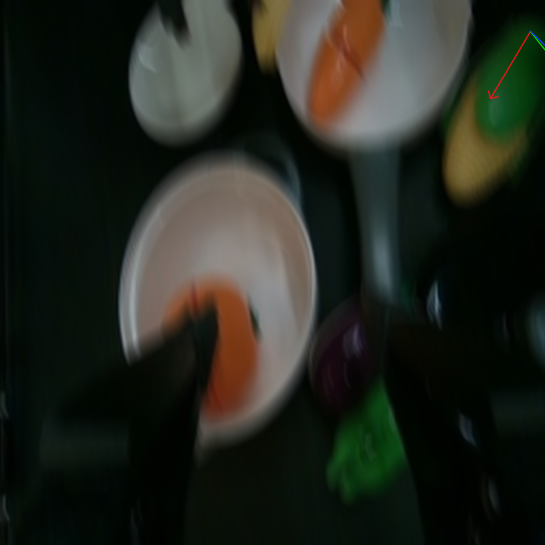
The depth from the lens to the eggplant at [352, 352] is 7.4 inches.
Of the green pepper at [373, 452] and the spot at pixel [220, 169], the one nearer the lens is the green pepper at [373, 452].
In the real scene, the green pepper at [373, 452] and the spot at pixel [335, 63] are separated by 7.1 inches, point to point.
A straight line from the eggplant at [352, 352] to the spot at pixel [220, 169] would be 4.4 inches long.
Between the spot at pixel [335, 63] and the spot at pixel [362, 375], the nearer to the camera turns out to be the spot at pixel [362, 375].
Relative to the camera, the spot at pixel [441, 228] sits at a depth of 8.3 inches.
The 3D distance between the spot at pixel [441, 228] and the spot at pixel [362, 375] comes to 3.5 inches.
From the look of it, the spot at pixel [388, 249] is 7.6 inches from the camera.
